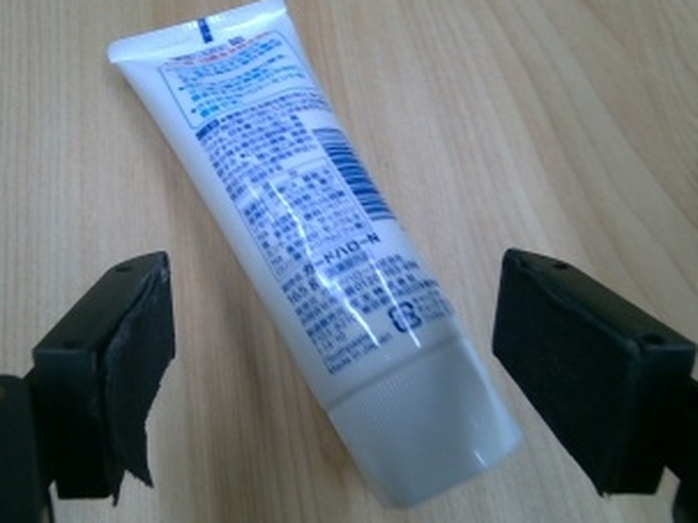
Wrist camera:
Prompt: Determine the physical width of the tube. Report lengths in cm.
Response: 3.9

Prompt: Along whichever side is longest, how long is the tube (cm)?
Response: 15.5

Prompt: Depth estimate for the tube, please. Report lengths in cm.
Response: 12.1

